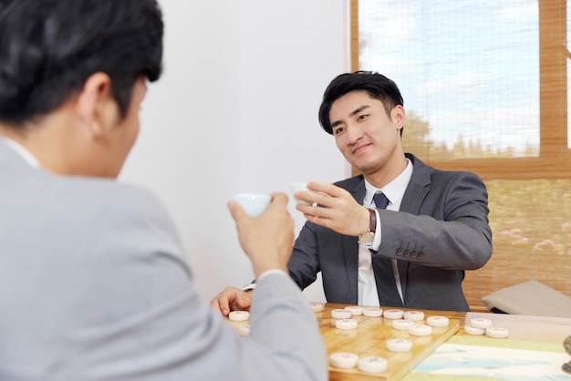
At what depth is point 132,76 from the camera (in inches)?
28.6

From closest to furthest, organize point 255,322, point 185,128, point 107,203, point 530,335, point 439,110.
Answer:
1. point 107,203
2. point 255,322
3. point 530,335
4. point 185,128
5. point 439,110

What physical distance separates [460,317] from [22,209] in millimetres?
1212

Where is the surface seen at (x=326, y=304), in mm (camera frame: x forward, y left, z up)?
(1709, -124, -350)

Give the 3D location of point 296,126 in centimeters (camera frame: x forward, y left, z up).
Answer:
(324, -7, 37)

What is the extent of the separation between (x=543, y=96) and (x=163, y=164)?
203cm

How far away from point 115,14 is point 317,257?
1649mm

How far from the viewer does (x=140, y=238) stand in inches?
22.2

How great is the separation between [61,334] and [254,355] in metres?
0.23

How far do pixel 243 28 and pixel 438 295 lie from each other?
2.10 meters

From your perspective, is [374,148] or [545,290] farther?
[545,290]

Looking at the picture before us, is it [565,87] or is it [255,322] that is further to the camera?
[565,87]

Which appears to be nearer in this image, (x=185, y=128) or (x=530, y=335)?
(x=530, y=335)

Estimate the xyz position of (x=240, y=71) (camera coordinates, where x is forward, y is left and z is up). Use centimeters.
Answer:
(333, 27, 71)

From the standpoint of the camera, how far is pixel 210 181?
285 cm

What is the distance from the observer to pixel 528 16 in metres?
3.01

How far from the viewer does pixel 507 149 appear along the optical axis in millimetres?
3035

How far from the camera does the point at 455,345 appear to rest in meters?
1.19

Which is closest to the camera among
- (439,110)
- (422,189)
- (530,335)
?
(530,335)

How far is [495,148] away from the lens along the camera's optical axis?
3.05 metres

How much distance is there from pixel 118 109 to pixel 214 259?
2.21m

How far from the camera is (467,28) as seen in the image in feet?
10.2

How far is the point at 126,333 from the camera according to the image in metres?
0.55
